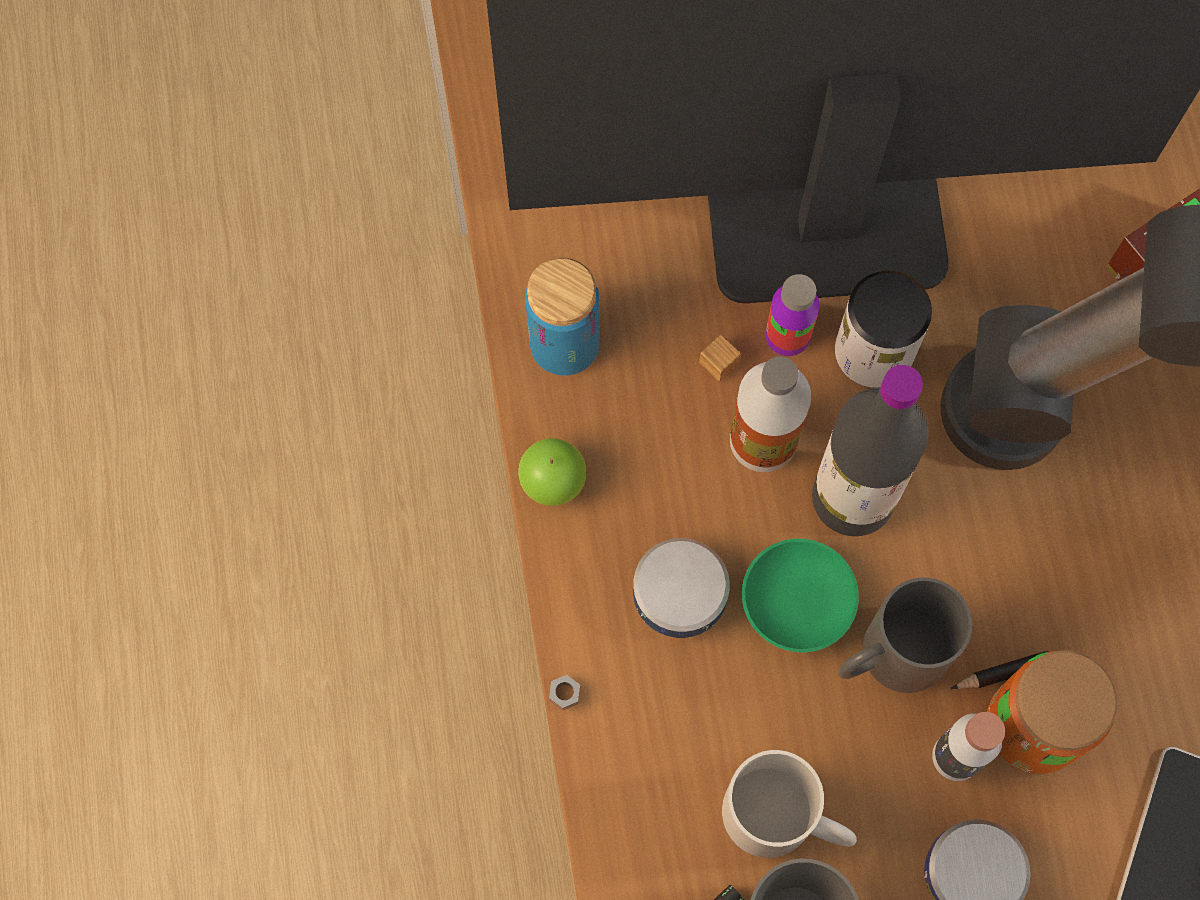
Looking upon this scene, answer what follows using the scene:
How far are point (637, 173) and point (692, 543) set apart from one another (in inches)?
13.11

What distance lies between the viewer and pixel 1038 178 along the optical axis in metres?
1.828

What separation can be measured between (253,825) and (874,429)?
1135 mm

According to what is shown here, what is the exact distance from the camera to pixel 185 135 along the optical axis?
8.543 feet

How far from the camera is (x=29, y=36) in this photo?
2652 mm

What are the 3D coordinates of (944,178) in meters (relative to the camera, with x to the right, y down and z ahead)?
(0.332, -0.262, 1.829)

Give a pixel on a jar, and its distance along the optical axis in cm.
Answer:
(1054, 711), 154.3 cm

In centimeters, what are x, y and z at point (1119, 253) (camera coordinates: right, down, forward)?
(48.3, -18.3, 176.3)

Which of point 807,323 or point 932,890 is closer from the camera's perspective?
point 932,890

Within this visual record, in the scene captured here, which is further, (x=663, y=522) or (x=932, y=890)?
(x=663, y=522)

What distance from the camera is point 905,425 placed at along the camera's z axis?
4.926 feet

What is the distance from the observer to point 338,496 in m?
2.443

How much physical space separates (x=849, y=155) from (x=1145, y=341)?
326 mm

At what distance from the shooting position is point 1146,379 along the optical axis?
5.789 feet

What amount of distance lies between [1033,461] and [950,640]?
18.8 cm

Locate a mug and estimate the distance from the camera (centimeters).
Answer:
[778, 806], 163.9 centimeters

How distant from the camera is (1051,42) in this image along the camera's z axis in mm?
1525

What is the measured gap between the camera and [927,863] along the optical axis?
5.277ft
